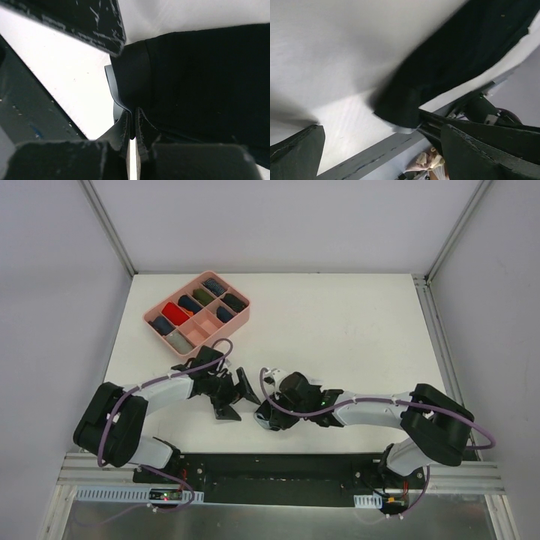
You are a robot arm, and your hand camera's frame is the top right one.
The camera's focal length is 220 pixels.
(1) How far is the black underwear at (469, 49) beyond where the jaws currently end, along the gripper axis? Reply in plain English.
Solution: 0.077 m forward.
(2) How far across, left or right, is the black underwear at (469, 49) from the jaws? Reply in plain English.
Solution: Looks like 0.076 m to the right.
